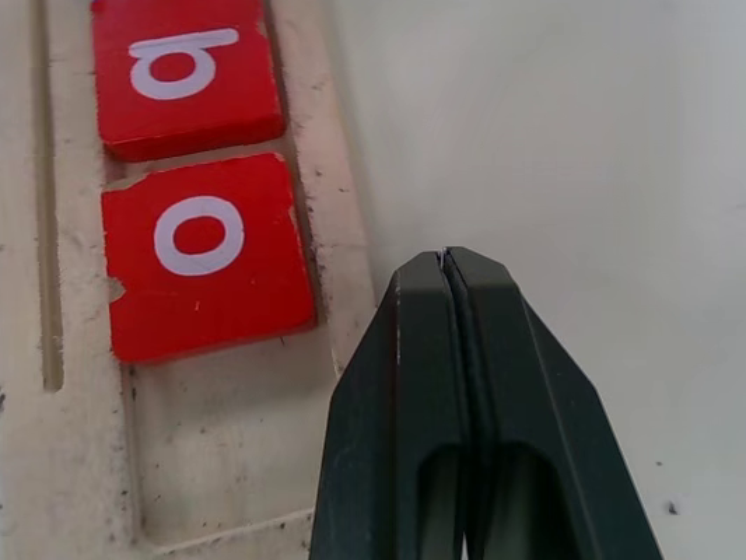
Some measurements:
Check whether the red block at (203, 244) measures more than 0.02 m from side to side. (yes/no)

yes

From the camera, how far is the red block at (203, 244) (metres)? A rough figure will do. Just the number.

0.09

